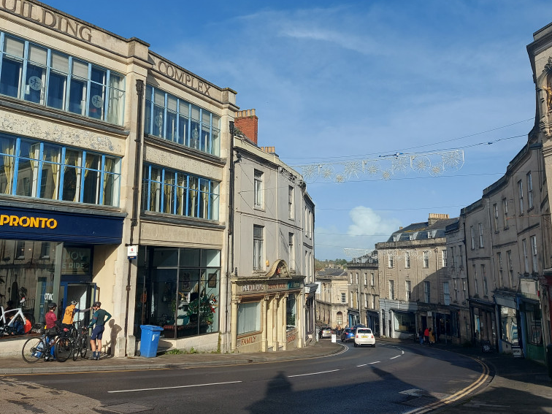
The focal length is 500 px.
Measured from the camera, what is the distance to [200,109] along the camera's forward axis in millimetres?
24126

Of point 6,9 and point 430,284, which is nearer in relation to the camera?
point 6,9

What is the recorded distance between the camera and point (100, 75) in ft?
62.4

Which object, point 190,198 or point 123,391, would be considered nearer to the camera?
point 123,391

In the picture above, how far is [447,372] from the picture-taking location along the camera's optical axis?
19953mm

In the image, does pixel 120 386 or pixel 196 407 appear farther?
pixel 120 386

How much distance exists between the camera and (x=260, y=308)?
28.1 m

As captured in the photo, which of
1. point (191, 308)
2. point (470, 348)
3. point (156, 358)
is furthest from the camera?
point (470, 348)

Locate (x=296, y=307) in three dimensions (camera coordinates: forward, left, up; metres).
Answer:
(35.12, -1.40, -6.93)

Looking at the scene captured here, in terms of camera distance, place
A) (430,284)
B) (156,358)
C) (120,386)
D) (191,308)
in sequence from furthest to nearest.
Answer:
(430,284), (191,308), (156,358), (120,386)

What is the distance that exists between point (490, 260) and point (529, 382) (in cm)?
2070

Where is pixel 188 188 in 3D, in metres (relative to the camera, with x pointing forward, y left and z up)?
(22.99, 4.03, 0.85)

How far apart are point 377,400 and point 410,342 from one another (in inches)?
1723

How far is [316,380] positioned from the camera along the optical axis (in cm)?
1510

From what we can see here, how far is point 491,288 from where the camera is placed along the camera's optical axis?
36.4 meters

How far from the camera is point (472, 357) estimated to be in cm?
3057

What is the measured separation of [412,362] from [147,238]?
13.9 m

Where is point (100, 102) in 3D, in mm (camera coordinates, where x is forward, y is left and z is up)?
(18872, 6646, 3957)

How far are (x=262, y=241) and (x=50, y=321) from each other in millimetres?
13849

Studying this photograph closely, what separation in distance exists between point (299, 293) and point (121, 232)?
18593mm

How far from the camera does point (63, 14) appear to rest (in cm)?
1761

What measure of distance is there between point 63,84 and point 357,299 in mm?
61203

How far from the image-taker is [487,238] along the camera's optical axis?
36.5 metres
